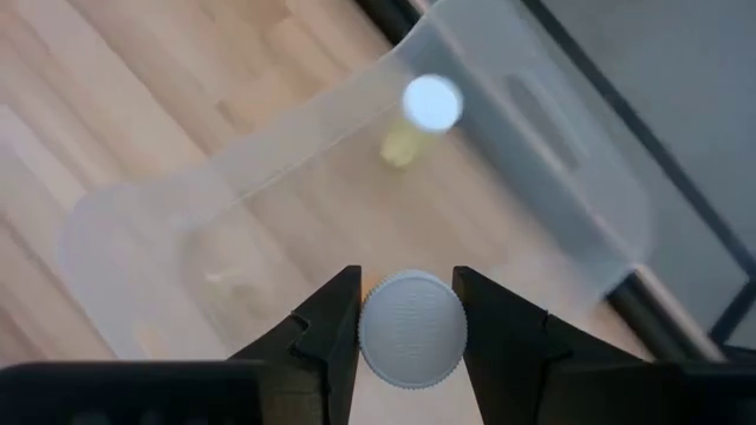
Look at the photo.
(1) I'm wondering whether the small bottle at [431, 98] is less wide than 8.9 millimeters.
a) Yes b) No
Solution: b
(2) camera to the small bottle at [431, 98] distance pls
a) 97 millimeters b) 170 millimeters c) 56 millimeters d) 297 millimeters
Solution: b
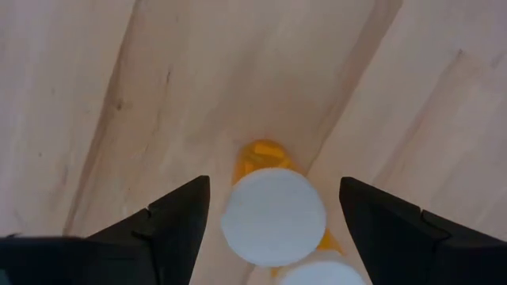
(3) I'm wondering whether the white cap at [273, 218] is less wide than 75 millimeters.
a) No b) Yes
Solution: b
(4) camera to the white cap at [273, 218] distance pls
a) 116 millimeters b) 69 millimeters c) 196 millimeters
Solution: a
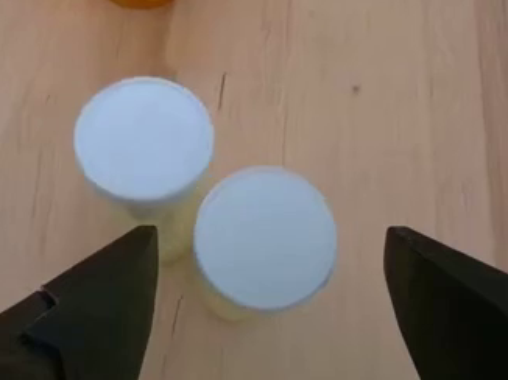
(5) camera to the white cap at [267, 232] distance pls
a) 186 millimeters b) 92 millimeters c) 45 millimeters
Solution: b
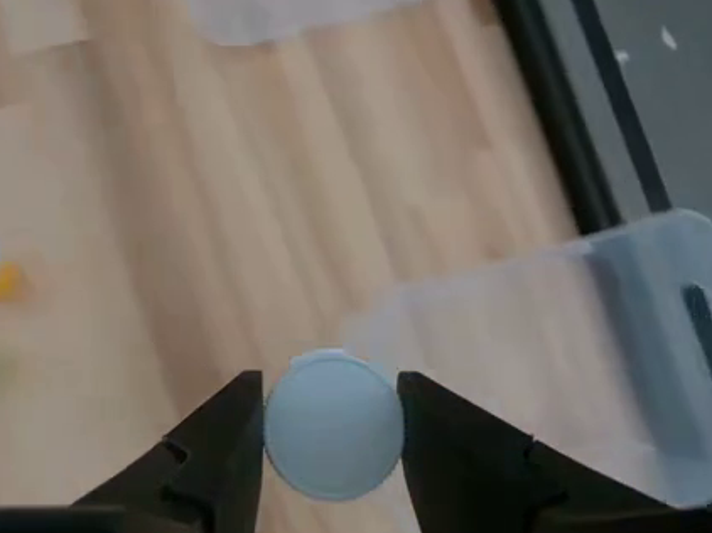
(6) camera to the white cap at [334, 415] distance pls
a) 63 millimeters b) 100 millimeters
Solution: b
